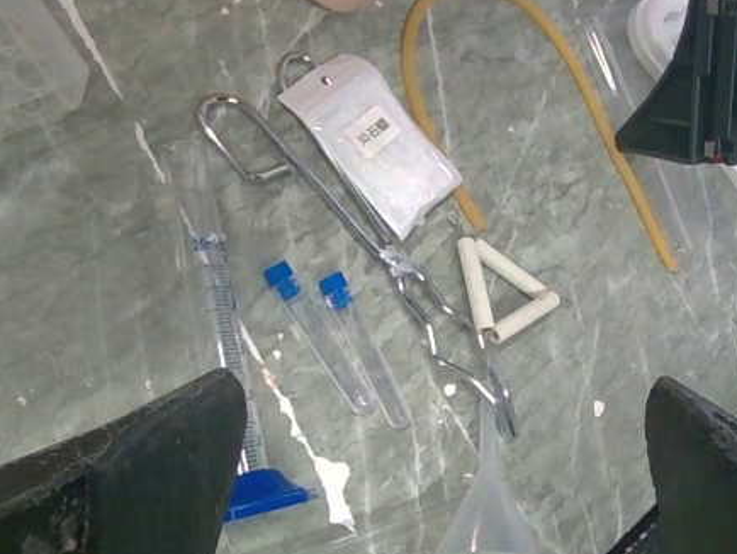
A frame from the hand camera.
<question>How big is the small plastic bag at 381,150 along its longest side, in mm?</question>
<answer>96mm.</answer>
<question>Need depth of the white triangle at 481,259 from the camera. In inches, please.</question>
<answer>16.6in.</answer>
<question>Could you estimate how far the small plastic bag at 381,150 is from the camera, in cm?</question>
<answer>39.3cm.</answer>
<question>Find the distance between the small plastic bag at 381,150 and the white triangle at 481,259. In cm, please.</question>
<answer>8.3cm.</answer>
